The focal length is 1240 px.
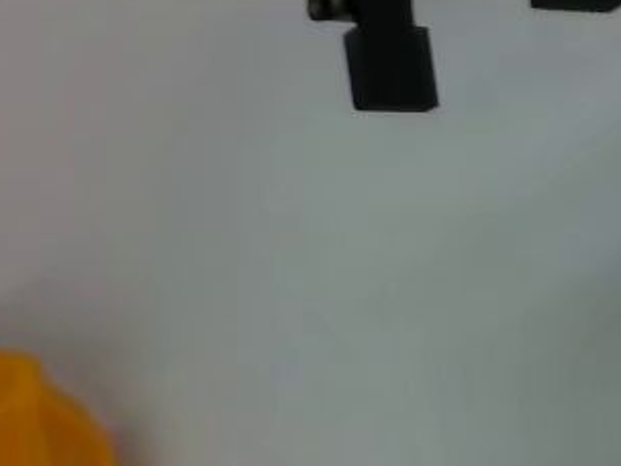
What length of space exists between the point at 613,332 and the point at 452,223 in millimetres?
71

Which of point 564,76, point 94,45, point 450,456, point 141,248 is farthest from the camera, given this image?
point 94,45

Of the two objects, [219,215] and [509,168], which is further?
[219,215]

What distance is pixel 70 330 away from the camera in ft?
1.54

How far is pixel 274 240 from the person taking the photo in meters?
0.44

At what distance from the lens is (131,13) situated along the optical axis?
0.54 meters

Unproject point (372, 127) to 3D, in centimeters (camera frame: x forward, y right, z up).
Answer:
(43.9, 2.2, 3.7)

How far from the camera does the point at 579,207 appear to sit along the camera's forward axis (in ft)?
1.24

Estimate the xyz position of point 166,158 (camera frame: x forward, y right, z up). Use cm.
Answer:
(48.8, -5.6, 2.9)

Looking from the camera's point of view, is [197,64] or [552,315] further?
[197,64]

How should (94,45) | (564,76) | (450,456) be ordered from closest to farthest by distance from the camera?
(450,456), (564,76), (94,45)

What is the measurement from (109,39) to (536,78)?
20.9cm

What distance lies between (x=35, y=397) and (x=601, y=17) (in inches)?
8.52

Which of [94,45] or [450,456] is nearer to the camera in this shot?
[450,456]

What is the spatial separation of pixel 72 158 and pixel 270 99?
0.315 feet

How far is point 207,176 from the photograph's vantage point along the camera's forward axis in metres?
0.47

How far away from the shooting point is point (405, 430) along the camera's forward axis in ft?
1.22

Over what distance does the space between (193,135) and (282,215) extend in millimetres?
65

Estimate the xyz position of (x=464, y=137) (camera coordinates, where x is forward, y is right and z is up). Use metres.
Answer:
(0.416, 0.051, 0.032)

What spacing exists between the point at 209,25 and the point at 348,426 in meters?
0.20

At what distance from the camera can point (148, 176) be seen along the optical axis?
0.49 metres

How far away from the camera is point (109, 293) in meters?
0.47

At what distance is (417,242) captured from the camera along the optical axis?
0.40m
